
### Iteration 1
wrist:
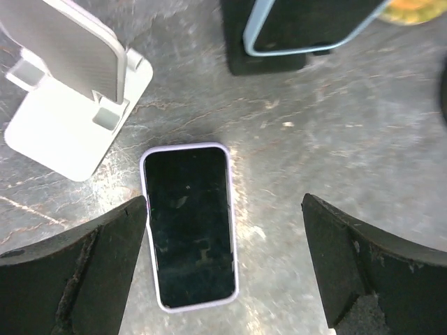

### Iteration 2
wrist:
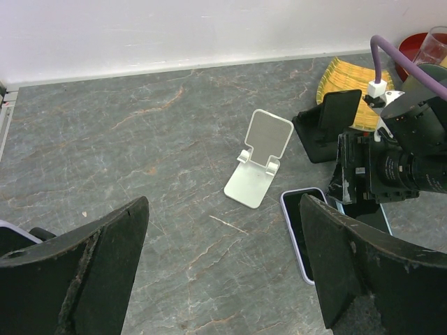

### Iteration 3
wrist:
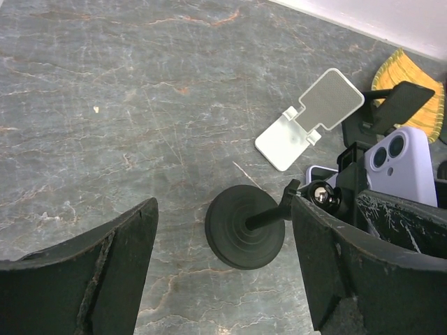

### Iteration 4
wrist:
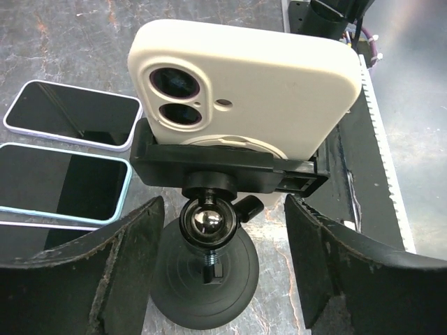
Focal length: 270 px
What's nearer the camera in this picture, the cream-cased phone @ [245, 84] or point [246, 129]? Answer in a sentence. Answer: When the cream-cased phone @ [245, 84] and point [246, 129] are compared by distance to the camera, the closer is the cream-cased phone @ [245, 84].
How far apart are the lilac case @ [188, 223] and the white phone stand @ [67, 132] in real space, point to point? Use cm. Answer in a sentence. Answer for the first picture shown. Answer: Taking depth into account, the lilac case @ [188, 223] and the white phone stand @ [67, 132] are 12.0 cm apart.
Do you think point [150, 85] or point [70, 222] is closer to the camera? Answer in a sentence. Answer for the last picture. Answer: Between point [70, 222] and point [150, 85], the nearer to the camera turns out to be point [150, 85].
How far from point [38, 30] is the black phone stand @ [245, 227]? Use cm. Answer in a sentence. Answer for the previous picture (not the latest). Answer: The Euclidean distance from the black phone stand @ [245, 227] to point [38, 30] measures 39.2 cm.
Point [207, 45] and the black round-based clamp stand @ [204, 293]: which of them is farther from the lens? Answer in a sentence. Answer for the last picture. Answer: Of the pair point [207, 45] and the black round-based clamp stand @ [204, 293], the one farther out is the black round-based clamp stand @ [204, 293].
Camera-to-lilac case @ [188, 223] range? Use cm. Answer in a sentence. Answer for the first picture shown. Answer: From the lens, the lilac case @ [188, 223] is about 23.6 cm away.
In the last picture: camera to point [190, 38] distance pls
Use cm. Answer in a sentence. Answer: Point [190, 38] sits 7.7 cm from the camera.
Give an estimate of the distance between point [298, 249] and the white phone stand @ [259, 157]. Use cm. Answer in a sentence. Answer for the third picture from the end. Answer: Between point [298, 249] and the white phone stand @ [259, 157], the distance is 15.5 cm.
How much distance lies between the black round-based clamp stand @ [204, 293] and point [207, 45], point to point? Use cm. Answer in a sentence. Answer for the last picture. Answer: Point [207, 45] lies at a distance from the black round-based clamp stand @ [204, 293] of about 23.8 cm.
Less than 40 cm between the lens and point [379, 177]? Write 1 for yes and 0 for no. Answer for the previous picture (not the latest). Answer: 1
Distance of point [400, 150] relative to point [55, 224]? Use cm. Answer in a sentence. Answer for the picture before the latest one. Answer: The distance from point [55, 224] to point [400, 150] is 34.4 cm.
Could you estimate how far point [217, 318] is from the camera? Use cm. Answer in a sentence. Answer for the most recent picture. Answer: Point [217, 318] has a depth from the camera of 25.2 cm.
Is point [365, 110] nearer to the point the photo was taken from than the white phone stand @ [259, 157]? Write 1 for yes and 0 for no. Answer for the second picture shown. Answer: 0
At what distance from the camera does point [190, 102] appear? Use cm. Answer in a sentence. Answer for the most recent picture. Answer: The range from the camera to point [190, 102] is 9.4 cm.
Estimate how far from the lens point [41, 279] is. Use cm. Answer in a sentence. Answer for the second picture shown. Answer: Point [41, 279] sits 6.3 cm from the camera.
